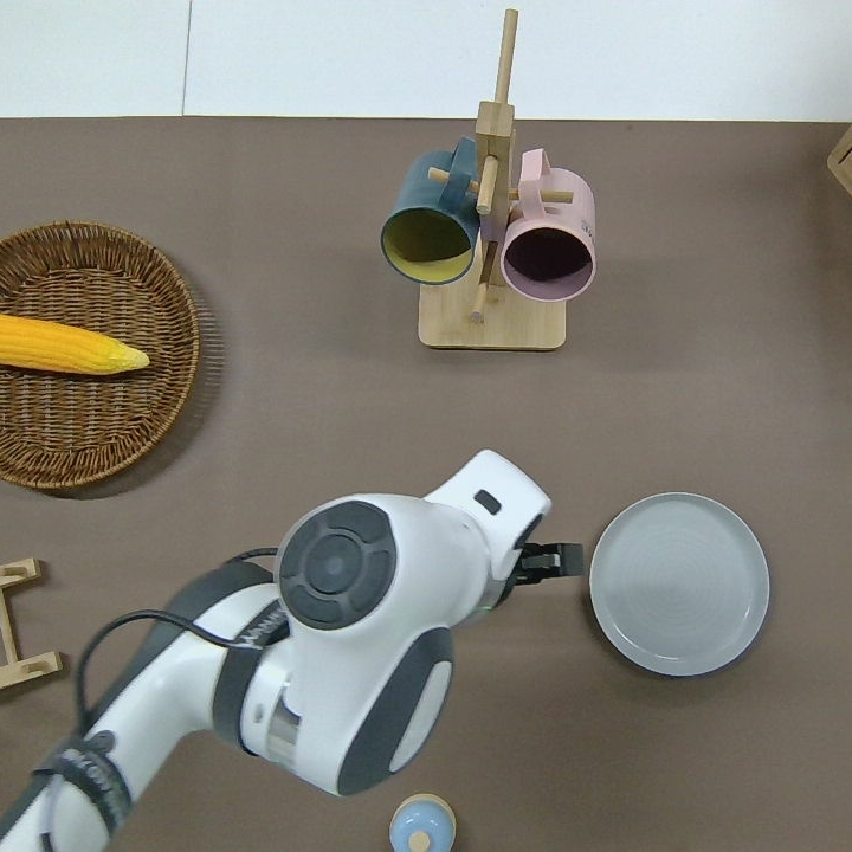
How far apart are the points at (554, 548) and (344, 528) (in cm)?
24.7
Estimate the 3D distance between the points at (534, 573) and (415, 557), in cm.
25.5
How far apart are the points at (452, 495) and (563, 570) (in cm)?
13.0
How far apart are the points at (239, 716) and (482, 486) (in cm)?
20.8
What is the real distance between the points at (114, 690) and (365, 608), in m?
0.165
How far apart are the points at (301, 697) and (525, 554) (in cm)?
24.9
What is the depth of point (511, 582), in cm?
62.9
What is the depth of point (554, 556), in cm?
64.6
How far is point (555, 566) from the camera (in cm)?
64.4
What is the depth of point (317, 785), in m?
0.458
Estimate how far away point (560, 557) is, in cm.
64.7
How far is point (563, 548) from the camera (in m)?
0.653
